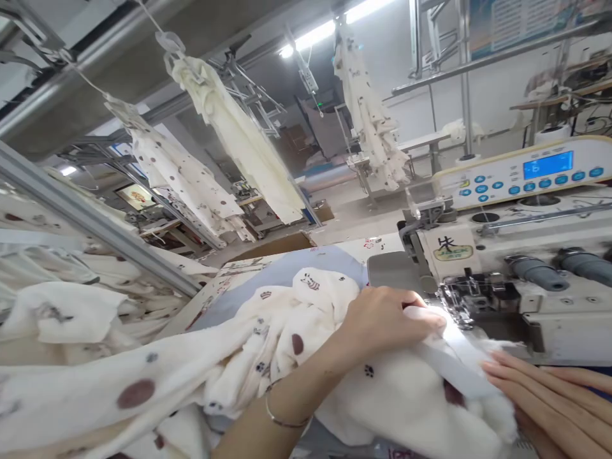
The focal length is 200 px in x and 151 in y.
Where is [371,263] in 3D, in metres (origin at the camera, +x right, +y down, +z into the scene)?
(0.126, 0.087, 0.375)

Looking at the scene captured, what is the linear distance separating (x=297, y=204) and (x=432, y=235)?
103.7 centimetres

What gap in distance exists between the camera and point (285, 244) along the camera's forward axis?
1.345 m

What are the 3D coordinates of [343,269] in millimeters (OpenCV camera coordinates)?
(105, 146, 549)

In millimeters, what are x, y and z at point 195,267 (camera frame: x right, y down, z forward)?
(-495, 227, 927)

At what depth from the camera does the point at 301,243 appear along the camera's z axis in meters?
1.319

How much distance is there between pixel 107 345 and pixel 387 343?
1.401 feet

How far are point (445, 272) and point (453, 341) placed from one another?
0.093 metres

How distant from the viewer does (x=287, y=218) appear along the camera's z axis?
1.219 m

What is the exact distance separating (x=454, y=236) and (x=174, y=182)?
4.817 feet

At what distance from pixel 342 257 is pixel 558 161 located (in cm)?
50.3

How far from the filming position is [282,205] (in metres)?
1.171

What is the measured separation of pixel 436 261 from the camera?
201 mm

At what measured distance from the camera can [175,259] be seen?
0.873m

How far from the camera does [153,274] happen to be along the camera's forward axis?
82.3 cm

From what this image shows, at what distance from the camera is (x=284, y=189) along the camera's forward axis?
1131 millimetres

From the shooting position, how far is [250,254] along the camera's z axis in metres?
1.374
